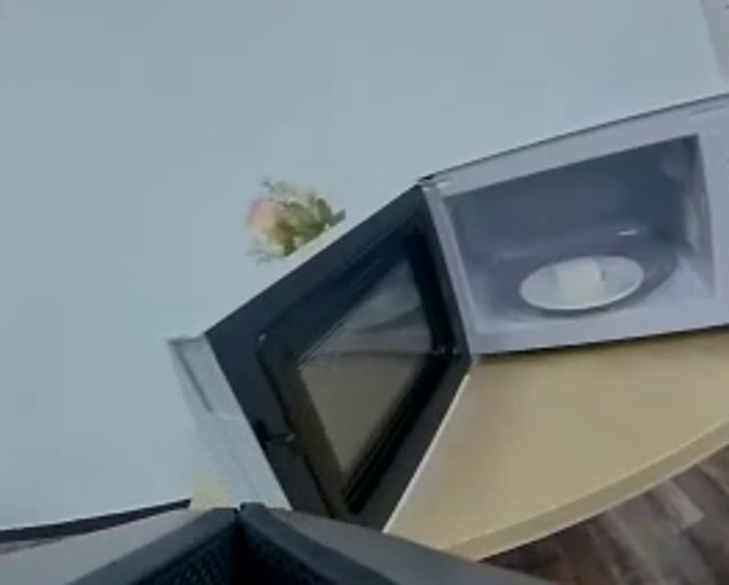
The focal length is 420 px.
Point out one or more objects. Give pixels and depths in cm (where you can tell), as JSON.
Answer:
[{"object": "microwave", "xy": [653, 233]}, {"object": "plate", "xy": [575, 282], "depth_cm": 50.7}, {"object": "door", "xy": [349, 371], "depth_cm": 31.9}]

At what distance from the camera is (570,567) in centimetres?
91.2

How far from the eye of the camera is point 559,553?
959 mm

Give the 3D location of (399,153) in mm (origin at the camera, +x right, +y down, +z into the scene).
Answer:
(109, -403, 1213)

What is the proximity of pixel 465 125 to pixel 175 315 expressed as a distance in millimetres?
1063

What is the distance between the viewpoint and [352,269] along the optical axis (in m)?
0.33

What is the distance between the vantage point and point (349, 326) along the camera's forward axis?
324 millimetres

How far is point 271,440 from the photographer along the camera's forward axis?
23.1 cm

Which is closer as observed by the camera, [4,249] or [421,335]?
[421,335]

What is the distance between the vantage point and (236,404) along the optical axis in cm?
21.4

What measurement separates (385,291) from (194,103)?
1019mm

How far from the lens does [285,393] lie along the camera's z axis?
247mm

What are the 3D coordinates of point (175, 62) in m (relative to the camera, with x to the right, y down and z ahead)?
(-0.515, -0.688, 1.040)

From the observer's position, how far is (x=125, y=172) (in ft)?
3.56

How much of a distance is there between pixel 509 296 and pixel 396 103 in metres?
0.86

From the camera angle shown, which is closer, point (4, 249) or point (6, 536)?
point (4, 249)

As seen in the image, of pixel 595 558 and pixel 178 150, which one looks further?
pixel 178 150

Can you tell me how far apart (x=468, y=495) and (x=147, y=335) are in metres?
1.17
